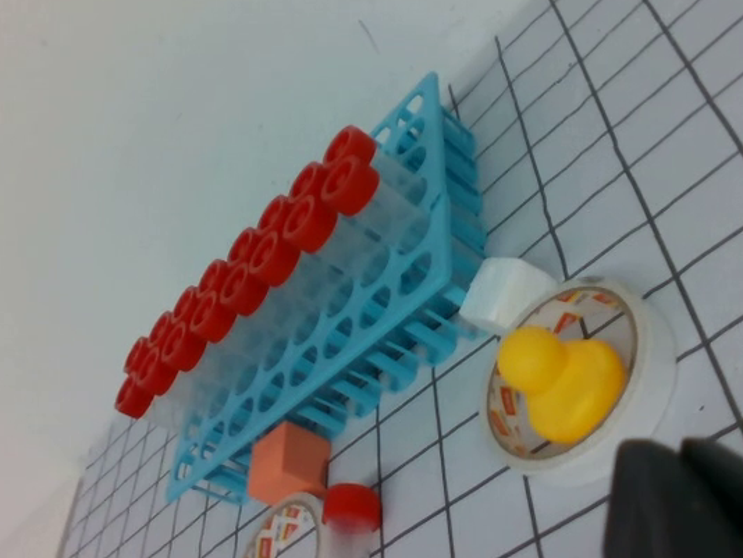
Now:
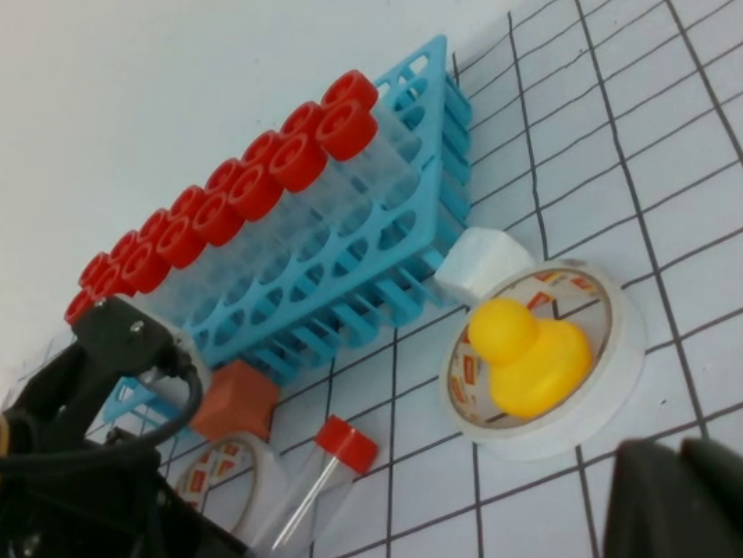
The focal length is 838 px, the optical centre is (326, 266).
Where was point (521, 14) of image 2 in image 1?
[507, 37]
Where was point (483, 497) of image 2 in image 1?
[541, 529]
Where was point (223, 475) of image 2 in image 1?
[288, 538]
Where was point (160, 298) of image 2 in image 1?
[203, 373]
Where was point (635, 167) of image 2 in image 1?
[639, 173]
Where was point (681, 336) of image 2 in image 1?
[708, 338]
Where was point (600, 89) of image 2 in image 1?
[594, 100]
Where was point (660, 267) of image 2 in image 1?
[678, 271]
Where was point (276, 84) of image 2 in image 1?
[283, 143]
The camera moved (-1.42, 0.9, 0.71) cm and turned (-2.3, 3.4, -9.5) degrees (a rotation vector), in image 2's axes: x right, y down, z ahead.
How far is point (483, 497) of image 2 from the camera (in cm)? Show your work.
In image 1: (541, 529)
Lens distortion: small
With the camera's turn undone = (541, 529) rotated by (2.3, -3.4, 9.5) degrees = (444, 517)
Parallax in x = 444 - 483 = -39 px
Pixels from centre = 444 - 326 = 118 px
Depth = (focal length × move right - pixels from centre × move ahead) / parallax = (838 × (-1.42) - 118 × 0.71) / (-39) = (-1189.96 - 83.78) / (-39) = -1273.74 / (-39) = 32.7 cm
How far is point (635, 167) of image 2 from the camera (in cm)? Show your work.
In image 1: (639, 173)
Lens distortion: small
With the camera's turn undone = (639, 173) rotated by (2.3, -3.4, 9.5) degrees = (598, 189)
Parallax in x = 598 - 635 = -37 px
Pixels from centre = 598 - 326 = 272 px
Depth = (focal length × move right - pixels from centre × move ahead) / parallax = (838 × (-1.42) - 272 × 0.71) / (-37) = (-1189.96 - 193.12) / (-37) = -1383.08 / (-37) = 37.4 cm
